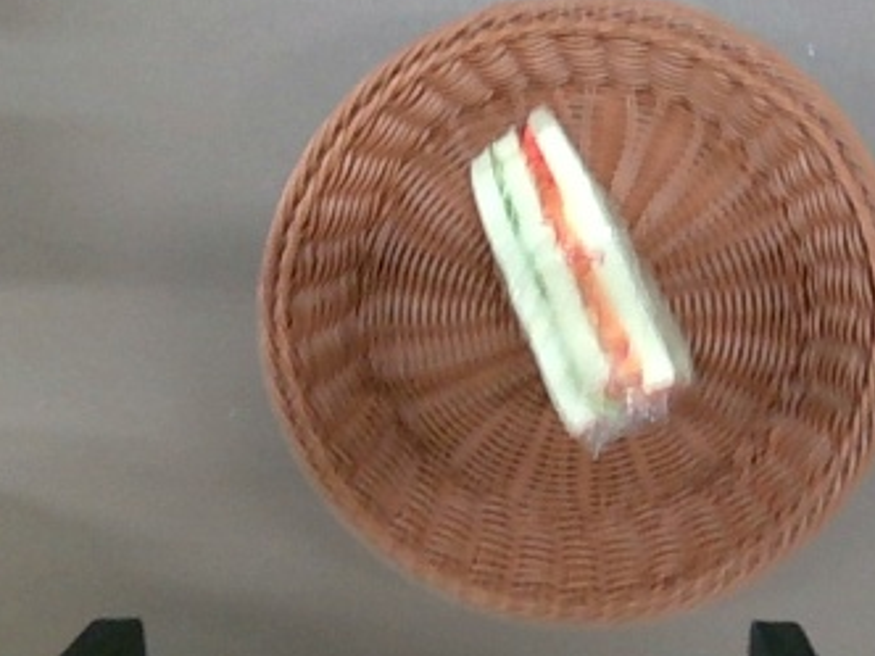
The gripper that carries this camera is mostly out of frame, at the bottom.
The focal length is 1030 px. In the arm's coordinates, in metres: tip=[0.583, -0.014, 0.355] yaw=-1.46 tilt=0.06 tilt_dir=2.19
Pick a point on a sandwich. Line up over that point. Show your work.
Sandwich: pixel (578, 280)
Spot straight below the gripper: (528, 317)
Error right in the image ≈ 0.020 m
Error up in the image ≈ 0.014 m
Image right, in the arm's axes = (cos(yaw), sin(yaw)) = (cos(-1.46), sin(-1.46)) = (0.111, -0.994)
Image up, in the arm's axes = (-sin(yaw), cos(yaw)) = (0.994, 0.111)
Move = error right * image right + error up * image up = 0.020 * (0.111, -0.994) + 0.014 * (0.994, 0.111) = (0.016, -0.018) m
Target = tip + move = (0.583, -0.014) + (0.016, -0.018) = (0.599, -0.032) m
Distance to move = sqrt(0.016^2 + (-0.018)^2) = 0.024 m
Already lined up (within 0.02 m)? 0.024 >= 0.02, so no
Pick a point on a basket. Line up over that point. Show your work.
Basket: pixel (394, 375)
Spot straight below the gripper: (528, 317)
Error right in the image ≈ -0.073 m
Error up in the image ≈ -0.049 m
Image right, in the arm's axes = (cos(yaw), sin(yaw)) = (cos(-1.46), sin(-1.46)) = (0.111, -0.994)
Image up, in the arm's axes = (-sin(yaw), cos(yaw)) = (0.994, 0.111)
Move = error right * image right + error up * image up = -0.073 * (0.111, -0.994) + (-0.049) * (0.994, 0.111) = (-0.057, 0.067) m
Target = tip + move = (0.583, -0.014) + (-0.057, 0.067) = (0.526, 0.053) m
Distance to move = sqrt((-0.057)^2 + 0.067^2) = 0.088 m
Already lined up (within 0.02 m)? 0.088 >= 0.02, so no
